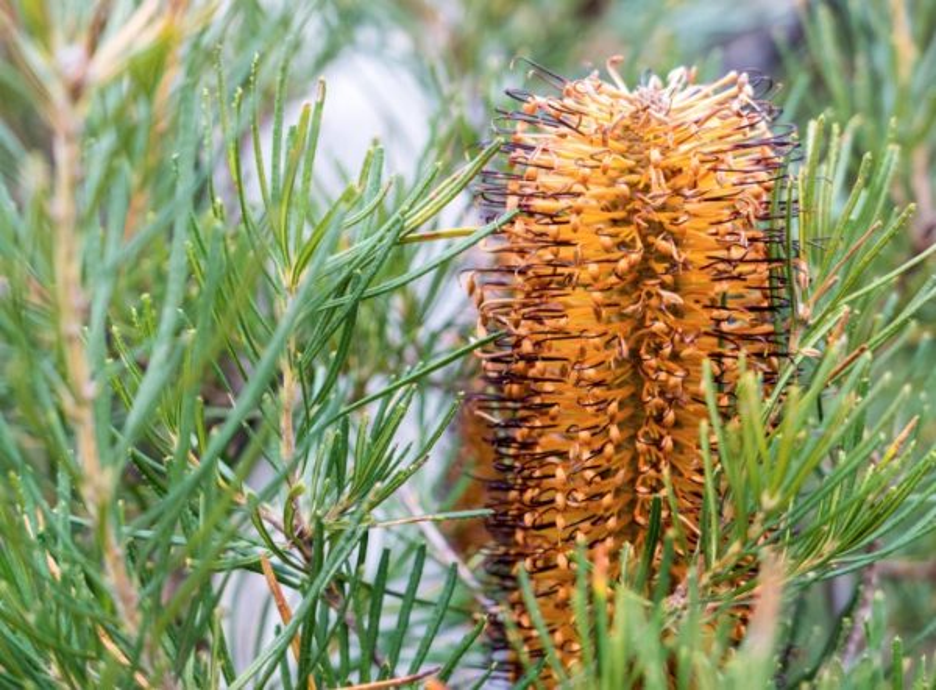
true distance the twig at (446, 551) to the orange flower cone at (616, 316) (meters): 0.107
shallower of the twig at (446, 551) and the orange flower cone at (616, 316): orange flower cone
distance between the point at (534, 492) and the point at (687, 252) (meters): 0.060
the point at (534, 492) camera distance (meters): 0.375
